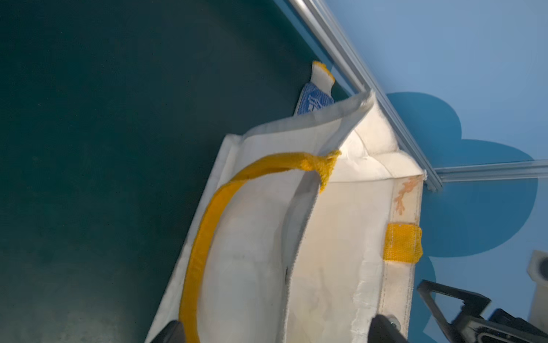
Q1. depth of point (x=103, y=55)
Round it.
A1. 28 cm, roughly.

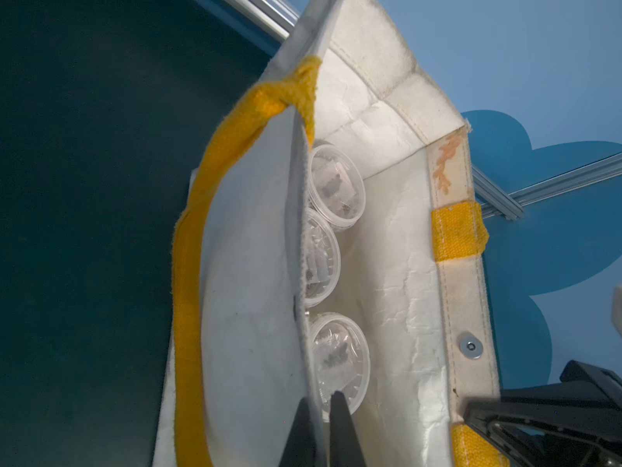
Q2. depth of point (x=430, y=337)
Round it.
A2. 18 cm, roughly.

